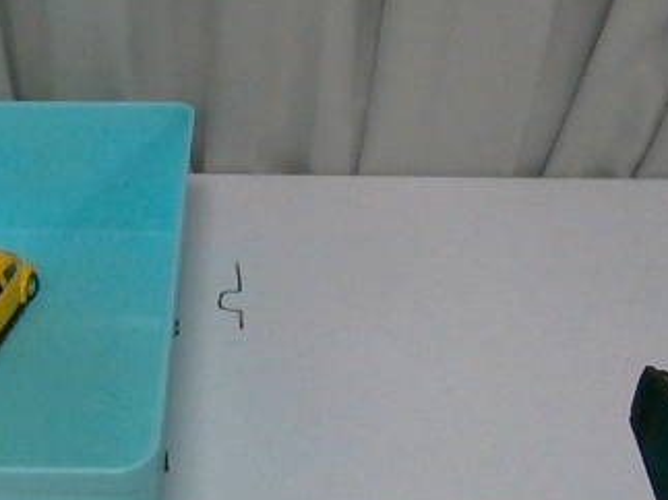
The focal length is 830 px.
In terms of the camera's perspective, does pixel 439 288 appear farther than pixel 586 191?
No

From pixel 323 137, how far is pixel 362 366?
22.8cm

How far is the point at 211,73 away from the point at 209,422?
278 mm

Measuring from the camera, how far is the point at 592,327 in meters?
0.557

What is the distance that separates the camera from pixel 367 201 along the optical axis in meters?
0.678

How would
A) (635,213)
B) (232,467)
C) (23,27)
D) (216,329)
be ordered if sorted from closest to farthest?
(232,467), (216,329), (23,27), (635,213)

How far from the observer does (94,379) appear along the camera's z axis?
0.455 m

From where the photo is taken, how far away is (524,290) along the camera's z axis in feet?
1.923

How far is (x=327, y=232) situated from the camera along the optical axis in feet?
2.069

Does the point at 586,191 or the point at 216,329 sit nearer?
the point at 216,329

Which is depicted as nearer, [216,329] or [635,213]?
[216,329]

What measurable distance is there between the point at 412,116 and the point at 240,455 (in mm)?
317

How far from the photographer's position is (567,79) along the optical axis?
667 mm

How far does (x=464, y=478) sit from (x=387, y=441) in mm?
42

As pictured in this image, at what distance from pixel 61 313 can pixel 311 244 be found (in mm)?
194

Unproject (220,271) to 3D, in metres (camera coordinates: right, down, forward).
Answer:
(-0.079, 0.015, 0.566)

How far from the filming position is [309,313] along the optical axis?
0.536 metres

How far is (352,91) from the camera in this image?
2.067ft

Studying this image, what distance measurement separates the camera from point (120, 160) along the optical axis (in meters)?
0.568

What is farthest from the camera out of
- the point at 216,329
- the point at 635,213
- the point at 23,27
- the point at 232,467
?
the point at 635,213

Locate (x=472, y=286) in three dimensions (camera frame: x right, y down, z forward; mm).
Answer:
(92, 24, 585)

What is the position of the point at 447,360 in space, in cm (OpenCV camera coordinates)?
(6.6, 6.5, 51.0)

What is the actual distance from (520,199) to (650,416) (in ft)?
1.996
